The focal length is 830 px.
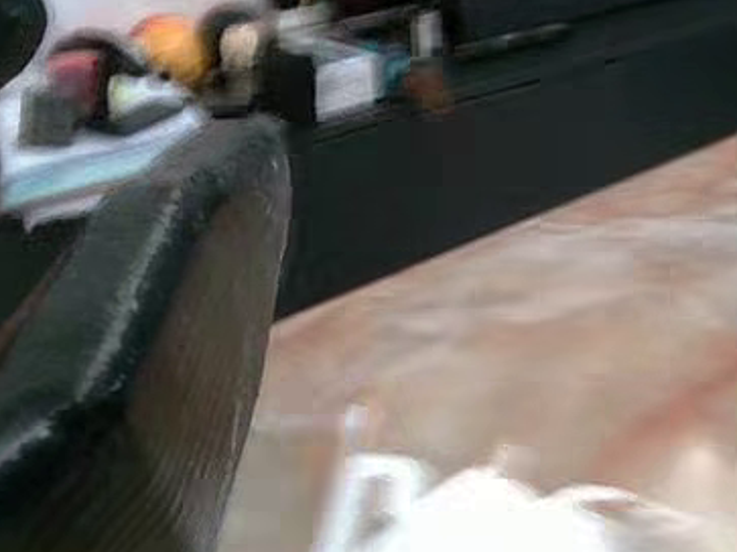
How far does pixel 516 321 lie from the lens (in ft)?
1.09

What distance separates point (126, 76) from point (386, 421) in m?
0.80

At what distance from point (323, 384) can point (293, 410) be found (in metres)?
0.02

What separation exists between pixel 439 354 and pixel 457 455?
2.25 inches

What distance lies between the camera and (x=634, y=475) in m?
0.25

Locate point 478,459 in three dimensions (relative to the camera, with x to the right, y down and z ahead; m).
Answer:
(0.035, 0.058, 0.268)

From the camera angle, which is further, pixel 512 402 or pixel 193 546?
pixel 512 402

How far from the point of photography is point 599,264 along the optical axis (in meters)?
0.36

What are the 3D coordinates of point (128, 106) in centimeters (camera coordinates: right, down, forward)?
(-27.5, -19.8, 98.0)

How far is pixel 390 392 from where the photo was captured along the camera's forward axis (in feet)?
1.00

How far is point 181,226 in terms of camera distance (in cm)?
6.9

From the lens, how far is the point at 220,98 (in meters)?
1.16

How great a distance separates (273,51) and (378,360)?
2.585 ft

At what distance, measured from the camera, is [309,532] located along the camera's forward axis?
0.834 feet

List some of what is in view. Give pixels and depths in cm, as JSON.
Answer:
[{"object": "paper", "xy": [476, 532], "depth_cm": 22.4}]

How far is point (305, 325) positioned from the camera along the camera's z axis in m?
0.36

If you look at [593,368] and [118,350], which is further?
[593,368]

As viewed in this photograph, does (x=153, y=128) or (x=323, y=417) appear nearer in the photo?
(x=323, y=417)
